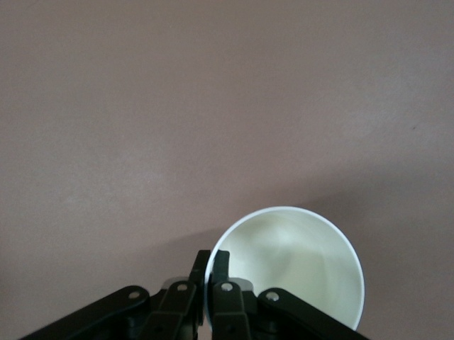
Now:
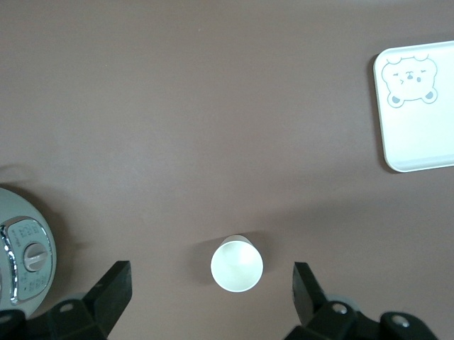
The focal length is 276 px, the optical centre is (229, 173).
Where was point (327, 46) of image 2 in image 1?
out of view
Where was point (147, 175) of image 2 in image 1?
[74, 126]
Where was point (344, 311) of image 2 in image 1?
on the gripper
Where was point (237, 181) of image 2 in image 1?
[234, 125]
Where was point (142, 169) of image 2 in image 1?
[63, 117]
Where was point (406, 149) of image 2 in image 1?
out of view
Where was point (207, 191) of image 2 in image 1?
[181, 147]
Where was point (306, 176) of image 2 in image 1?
[360, 108]
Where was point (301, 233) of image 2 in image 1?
[361, 213]
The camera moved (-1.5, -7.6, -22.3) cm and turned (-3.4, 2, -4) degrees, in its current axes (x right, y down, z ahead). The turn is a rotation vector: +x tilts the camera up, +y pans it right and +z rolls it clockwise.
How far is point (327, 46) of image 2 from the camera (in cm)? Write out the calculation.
Match in image 1: out of view, so can't triangulate
Depth by eye: about 49.1 cm
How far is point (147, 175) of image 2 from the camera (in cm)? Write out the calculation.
Match in image 1: (74, 126)
Lens distortion: small
Corrected for the turn = (74, 126) rotated by (3.4, -2, 4) degrees = (63, 96)
Disparity in x = 63 - 147 = -84 px
Pixels from centre = 63 - 229 = -166 px
Depth = (focal length * move right - pixels from centre * move ahead) / disparity = (276 * (-1.5) - (-166) * (-22.3)) / (-84) = (-414 - 3701.8) / (-84) = -4115.8 / (-84) = 49.0 cm
